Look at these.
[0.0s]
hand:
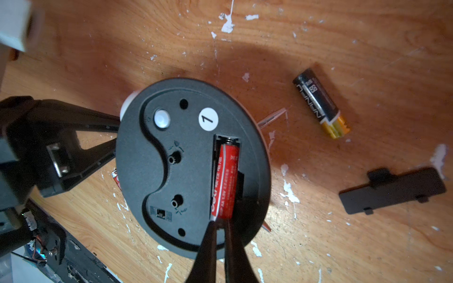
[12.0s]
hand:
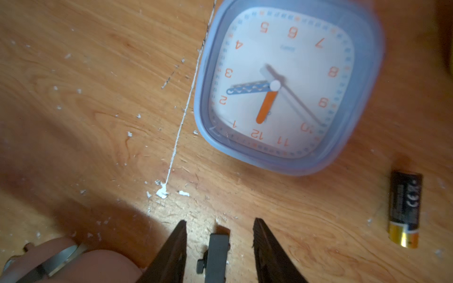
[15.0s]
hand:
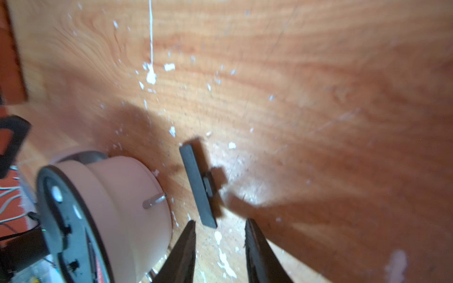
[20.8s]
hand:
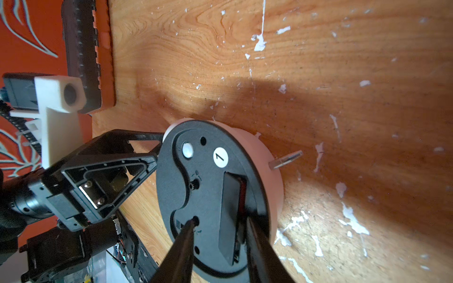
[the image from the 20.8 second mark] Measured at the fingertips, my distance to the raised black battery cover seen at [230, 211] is 11 mm.
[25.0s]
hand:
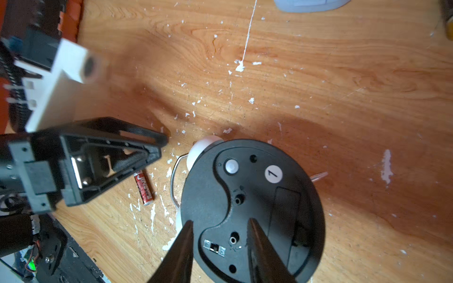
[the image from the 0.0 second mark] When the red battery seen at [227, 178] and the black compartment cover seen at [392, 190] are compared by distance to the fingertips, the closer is the red battery.
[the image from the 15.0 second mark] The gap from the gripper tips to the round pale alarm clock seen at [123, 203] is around 71 mm.
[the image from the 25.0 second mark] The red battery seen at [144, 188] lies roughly 169 mm from the fingertips.
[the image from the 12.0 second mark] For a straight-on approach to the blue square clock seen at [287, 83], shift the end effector 39 mm to the right and 73 mm up.
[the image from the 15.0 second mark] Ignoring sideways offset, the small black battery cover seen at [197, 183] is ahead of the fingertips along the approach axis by 22 mm.
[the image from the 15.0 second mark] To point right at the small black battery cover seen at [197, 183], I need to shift 17 mm to the left and 13 mm up.
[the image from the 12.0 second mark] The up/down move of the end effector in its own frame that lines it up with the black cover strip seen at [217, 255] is 58 mm down.
